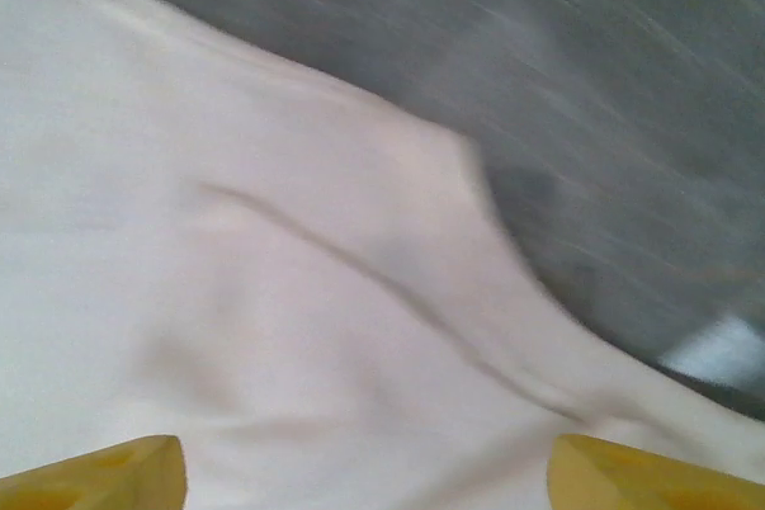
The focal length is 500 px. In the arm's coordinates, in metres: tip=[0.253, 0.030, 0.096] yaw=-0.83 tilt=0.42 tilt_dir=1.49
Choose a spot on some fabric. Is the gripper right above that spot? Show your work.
Fabric: pixel (270, 315)
Going straight down, the gripper lands at: (437, 335)
Offset right in the image ≈ -0.064 m
Offset up in the image ≈ 0.003 m
Image right, in the arm's axes = (cos(yaw), sin(yaw)) = (cos(-0.83), sin(-0.83)) = (0.675, -0.738)
Image up, in the arm's axes = (-sin(yaw), cos(yaw)) = (0.738, 0.675)
Move = offset right × image right + offset up × image up = -0.064 × (0.675, -0.738) + 0.003 × (0.738, 0.675) = (-0.041, 0.049) m
Goal = tip + move = (0.253, 0.030) + (-0.041, 0.049) = (0.212, 0.079) m
Distance to move = √((-0.041)² + 0.049²) = 0.064 m
Lined up (within 0.02 m)? 0.064 ≥ 0.02, so no
